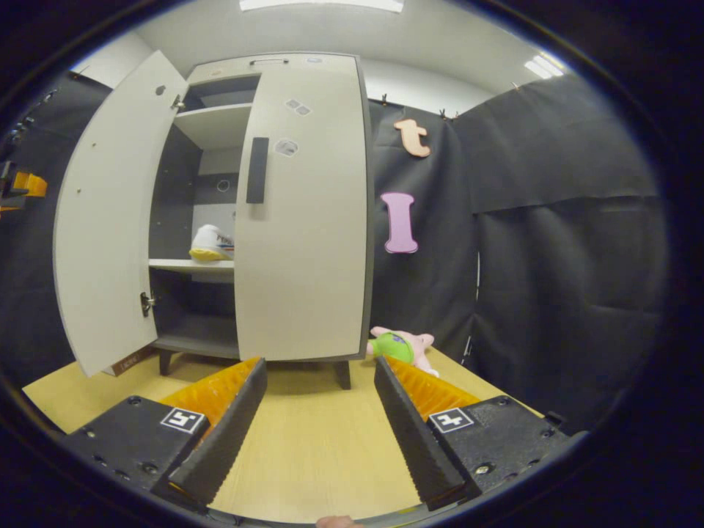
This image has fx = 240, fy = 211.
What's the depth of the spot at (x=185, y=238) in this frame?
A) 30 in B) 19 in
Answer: B) 19 in
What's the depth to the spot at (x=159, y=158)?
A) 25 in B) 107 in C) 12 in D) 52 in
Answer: C) 12 in
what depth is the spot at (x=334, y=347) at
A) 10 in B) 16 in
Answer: B) 16 in
